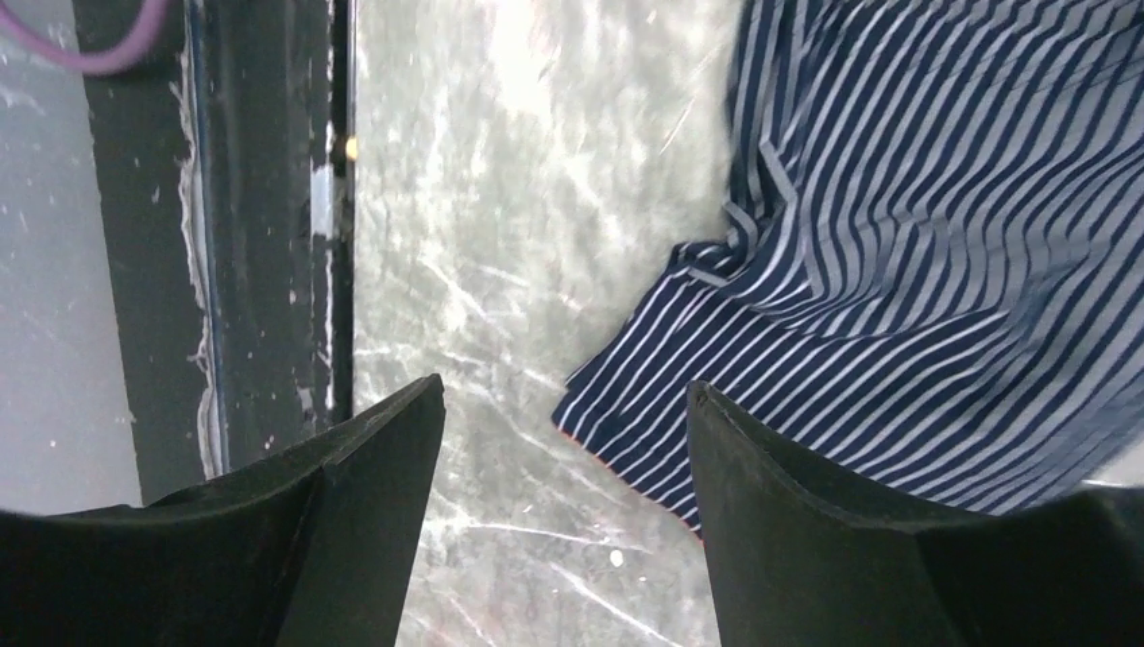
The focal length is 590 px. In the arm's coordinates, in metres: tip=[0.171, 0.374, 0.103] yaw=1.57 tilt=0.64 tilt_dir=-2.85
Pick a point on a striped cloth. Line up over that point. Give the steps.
Striped cloth: pixel (907, 310)
Going straight down, the gripper lands at: (617, 310)
Error right in the picture ≈ 0.102 m
Error up in the picture ≈ 0.008 m
Picture right, in the arm's axes = (cos(yaw), sin(yaw)) = (cos(1.57), sin(1.57)) = (0.001, 1.000)
Picture up, in the arm's axes = (-sin(yaw), cos(yaw)) = (-1.000, 0.001)
Move = error right × picture right + error up × picture up = 0.102 × (0.001, 1.000) + 0.008 × (-1.000, 0.001) = (-0.008, 0.102) m
Goal = tip + move = (0.171, 0.374) + (-0.008, 0.102) = (0.163, 0.476) m
Length of the move = √((-0.008)² + 0.102²) = 0.102 m
Already lined up (within 0.02 m)? 0.102 ≥ 0.02, so no
